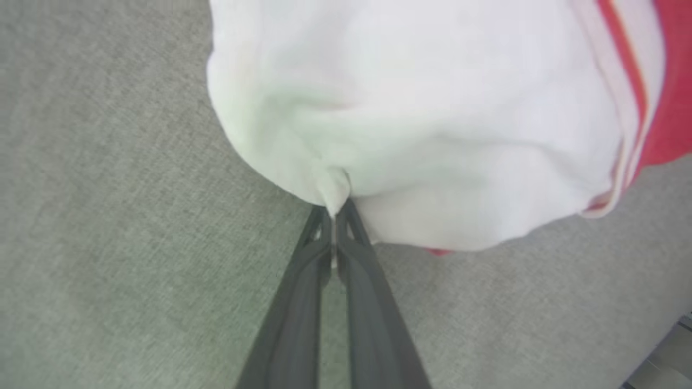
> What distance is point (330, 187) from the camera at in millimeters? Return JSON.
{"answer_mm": 88}
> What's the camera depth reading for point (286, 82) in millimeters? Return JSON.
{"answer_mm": 75}
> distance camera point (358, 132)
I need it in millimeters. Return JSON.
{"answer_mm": 74}
